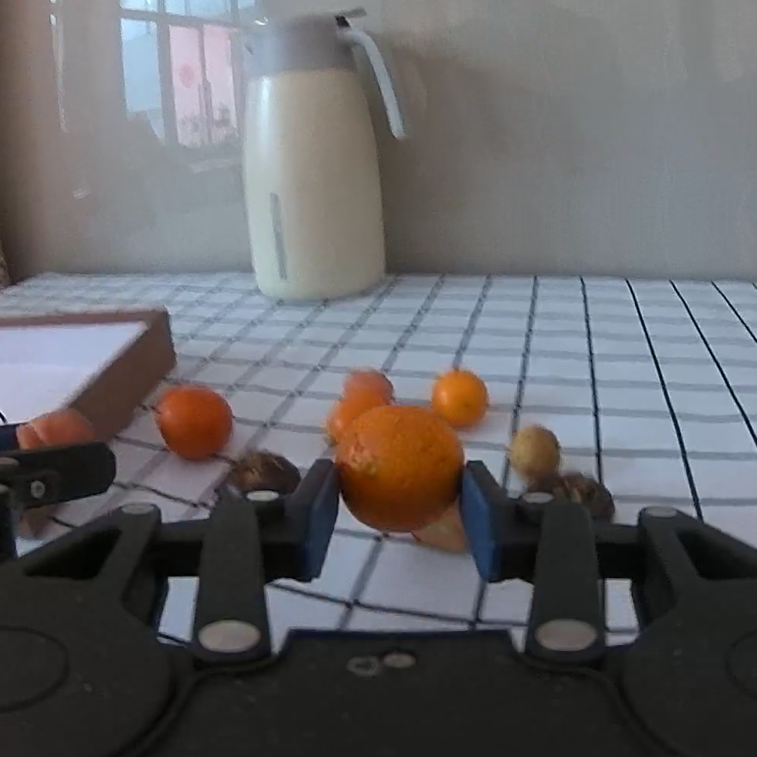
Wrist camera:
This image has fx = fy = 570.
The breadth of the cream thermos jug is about 129 millimeters.
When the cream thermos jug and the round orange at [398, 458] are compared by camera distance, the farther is the cream thermos jug.
